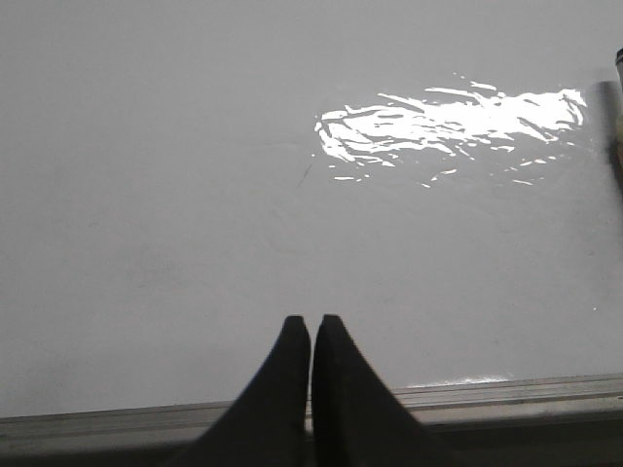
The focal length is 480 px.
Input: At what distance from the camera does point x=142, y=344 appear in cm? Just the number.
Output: 26.6
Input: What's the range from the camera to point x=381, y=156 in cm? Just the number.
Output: 30.0
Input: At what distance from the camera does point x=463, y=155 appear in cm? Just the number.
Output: 30.0
